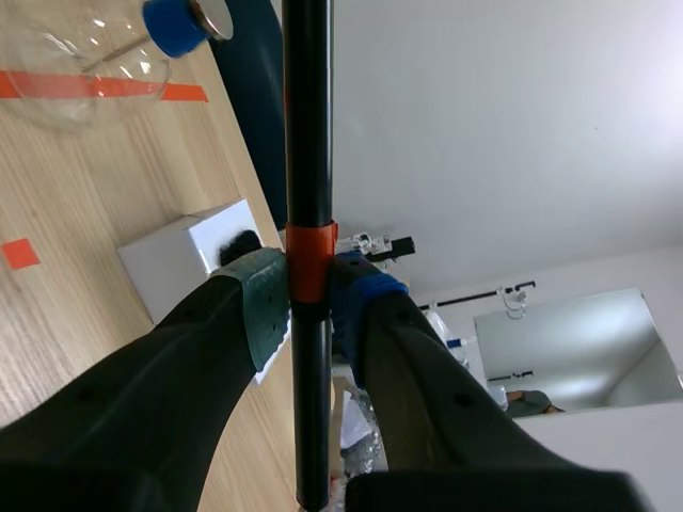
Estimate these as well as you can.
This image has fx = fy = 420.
Tell me which of the point at (233, 323) and the point at (605, 223) sits nearer to the lens.
A. the point at (233, 323)
B. the point at (605, 223)
Answer: A. the point at (233, 323)
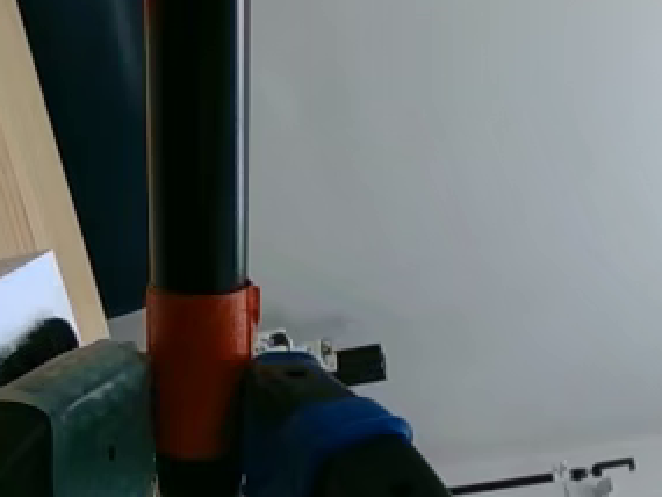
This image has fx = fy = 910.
Tell me which of the point at (619, 103) and the point at (217, 298) sits nearer to the lens.
A. the point at (217, 298)
B. the point at (619, 103)
Answer: A. the point at (217, 298)
